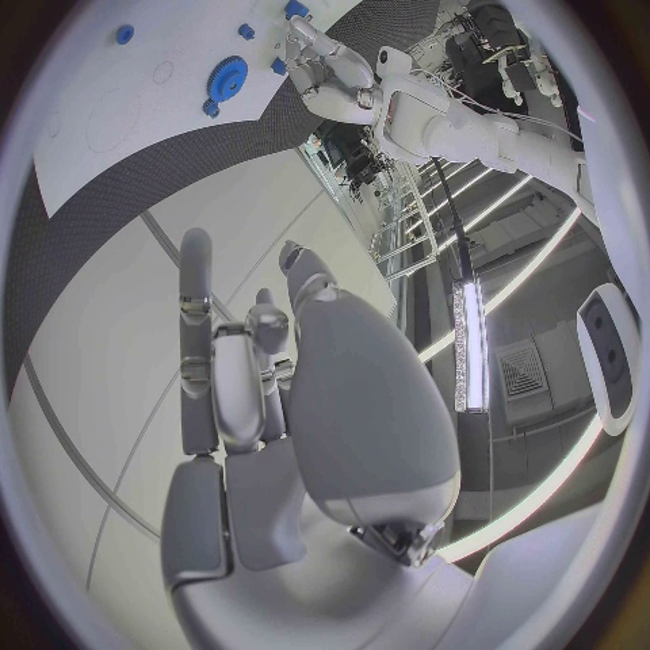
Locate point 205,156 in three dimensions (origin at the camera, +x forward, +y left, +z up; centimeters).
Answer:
(27.2, 23.3, 27.9)

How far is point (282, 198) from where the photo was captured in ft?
4.01

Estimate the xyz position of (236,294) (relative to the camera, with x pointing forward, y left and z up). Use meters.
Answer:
(1.165, 0.557, 0.170)

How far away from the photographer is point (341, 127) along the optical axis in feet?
4.80

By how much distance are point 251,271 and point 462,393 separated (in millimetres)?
1261

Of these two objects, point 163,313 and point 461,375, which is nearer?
point 461,375

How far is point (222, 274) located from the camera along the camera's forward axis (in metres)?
1.11

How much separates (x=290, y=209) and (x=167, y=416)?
4.652ft

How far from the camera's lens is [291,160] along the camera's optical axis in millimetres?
1219

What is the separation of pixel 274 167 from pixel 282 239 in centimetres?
48.1

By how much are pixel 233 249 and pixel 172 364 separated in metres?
0.72

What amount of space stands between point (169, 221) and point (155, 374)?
81.7 cm

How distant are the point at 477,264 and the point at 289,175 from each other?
3888 millimetres

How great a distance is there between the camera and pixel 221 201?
3.504 feet

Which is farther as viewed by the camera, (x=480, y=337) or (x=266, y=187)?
(x=266, y=187)

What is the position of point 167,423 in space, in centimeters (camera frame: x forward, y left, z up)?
(86.1, 95.2, -49.1)

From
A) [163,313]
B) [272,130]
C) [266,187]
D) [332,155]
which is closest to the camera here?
[272,130]

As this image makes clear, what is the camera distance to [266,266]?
1.23 metres

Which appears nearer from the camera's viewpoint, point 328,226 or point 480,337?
point 480,337

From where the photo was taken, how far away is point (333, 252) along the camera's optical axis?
1.38 metres

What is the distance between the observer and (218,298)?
1111 millimetres

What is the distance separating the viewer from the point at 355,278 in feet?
4.74

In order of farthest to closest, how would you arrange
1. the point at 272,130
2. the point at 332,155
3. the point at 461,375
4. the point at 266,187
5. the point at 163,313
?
the point at 332,155, the point at 266,187, the point at 163,313, the point at 461,375, the point at 272,130
